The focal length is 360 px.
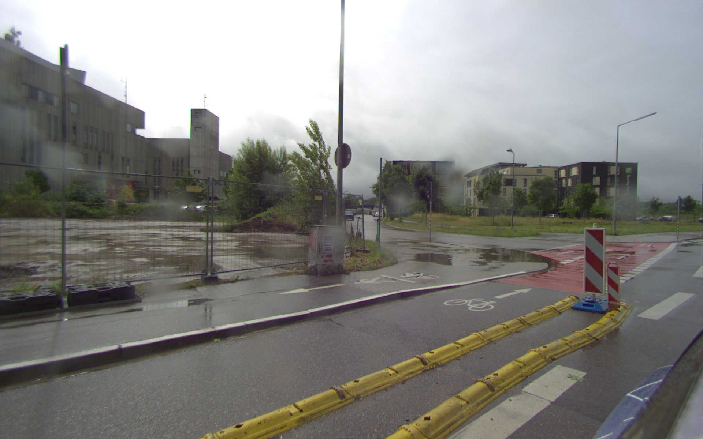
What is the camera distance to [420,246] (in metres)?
16.4

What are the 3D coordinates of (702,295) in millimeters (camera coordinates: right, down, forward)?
(6476, 1400, 6626)

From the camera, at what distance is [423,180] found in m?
35.0

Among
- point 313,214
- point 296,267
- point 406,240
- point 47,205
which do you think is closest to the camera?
point 296,267

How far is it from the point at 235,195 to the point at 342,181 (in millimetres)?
29877

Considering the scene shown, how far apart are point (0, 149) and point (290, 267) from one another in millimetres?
66804

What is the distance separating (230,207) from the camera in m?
37.4

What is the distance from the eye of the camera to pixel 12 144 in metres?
55.1

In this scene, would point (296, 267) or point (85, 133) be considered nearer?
point (296, 267)

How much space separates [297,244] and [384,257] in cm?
293

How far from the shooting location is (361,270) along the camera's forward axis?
8932mm

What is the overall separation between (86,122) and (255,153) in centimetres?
5294

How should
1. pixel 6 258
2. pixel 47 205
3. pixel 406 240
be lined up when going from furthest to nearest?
pixel 47 205
pixel 406 240
pixel 6 258

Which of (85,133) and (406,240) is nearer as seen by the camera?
(406,240)

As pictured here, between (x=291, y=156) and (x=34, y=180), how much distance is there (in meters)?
46.1

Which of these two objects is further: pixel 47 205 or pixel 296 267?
pixel 47 205

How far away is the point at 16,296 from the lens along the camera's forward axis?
16.0ft

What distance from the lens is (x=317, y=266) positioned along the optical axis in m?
7.99

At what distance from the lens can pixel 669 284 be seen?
7.82 metres

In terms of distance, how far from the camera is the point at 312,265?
814 cm

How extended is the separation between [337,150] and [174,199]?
4070 centimetres

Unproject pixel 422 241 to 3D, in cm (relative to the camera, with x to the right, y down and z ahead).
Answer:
(397, 132, 1904)

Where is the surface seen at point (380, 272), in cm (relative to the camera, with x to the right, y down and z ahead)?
(81, 135, 888)
